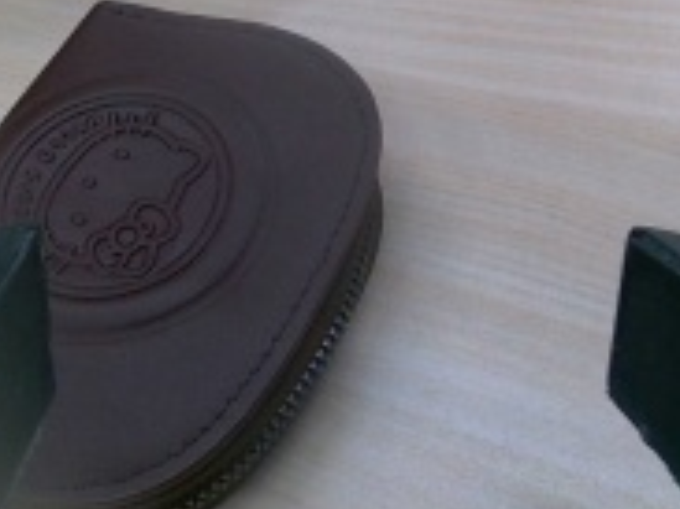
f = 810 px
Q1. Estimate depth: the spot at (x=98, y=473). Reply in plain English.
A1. Relative to the camera, the spot at (x=98, y=473) sits at a depth of 5.0 in.

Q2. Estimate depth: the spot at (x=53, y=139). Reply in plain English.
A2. Relative to the camera, the spot at (x=53, y=139) sits at a depth of 6.4 in.

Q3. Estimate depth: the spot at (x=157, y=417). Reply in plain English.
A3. Relative to the camera, the spot at (x=157, y=417) sits at a depth of 5.1 in.

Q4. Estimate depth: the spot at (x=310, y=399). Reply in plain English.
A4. Relative to the camera, the spot at (x=310, y=399) sits at a depth of 6.3 in.

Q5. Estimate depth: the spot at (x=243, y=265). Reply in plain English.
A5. Relative to the camera, the spot at (x=243, y=265) sits at a depth of 5.7 in.

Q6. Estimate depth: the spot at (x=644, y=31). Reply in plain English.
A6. Relative to the camera, the spot at (x=644, y=31) sits at a depth of 7.8 in.

